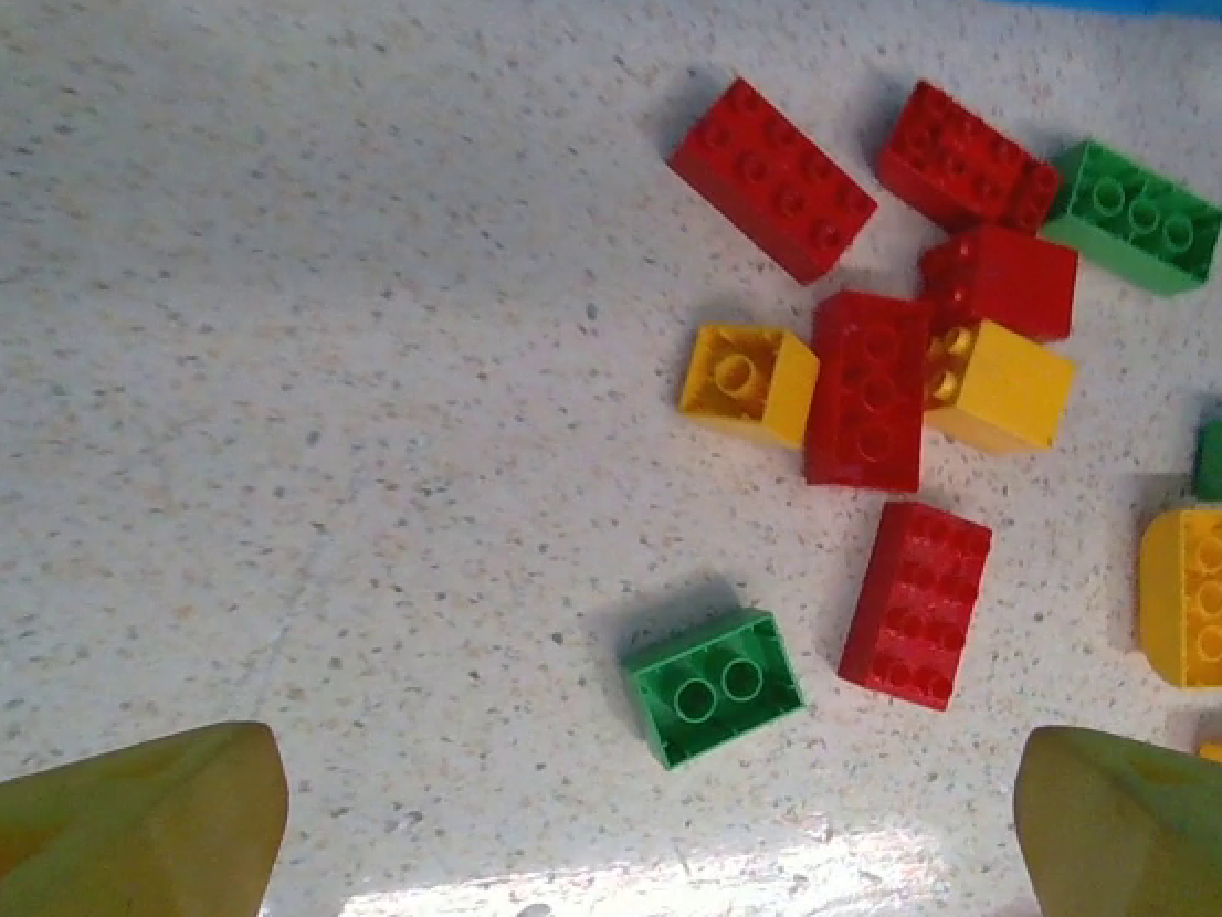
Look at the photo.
**Question:** The green brick @ (x=1132, y=219) width?
A. 6.5 cm
B. 3.8 cm
**Answer:** B

